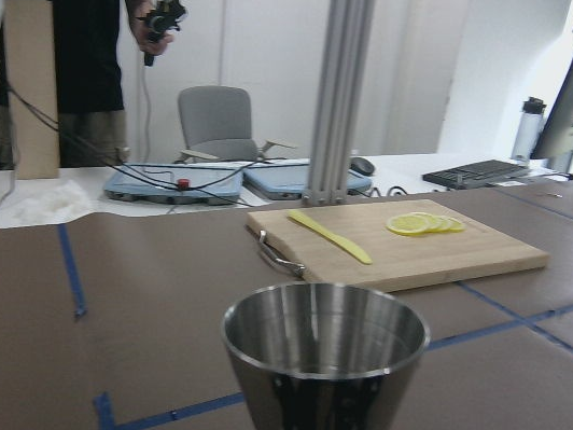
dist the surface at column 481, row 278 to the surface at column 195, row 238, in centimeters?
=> Around 35.2 cm.
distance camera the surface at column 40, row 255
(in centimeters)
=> It's about 55.7 cm away.
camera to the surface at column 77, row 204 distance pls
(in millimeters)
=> I'd say 959 mm.
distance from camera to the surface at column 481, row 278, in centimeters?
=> I'd say 58.8 cm.
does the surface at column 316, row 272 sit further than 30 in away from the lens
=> no
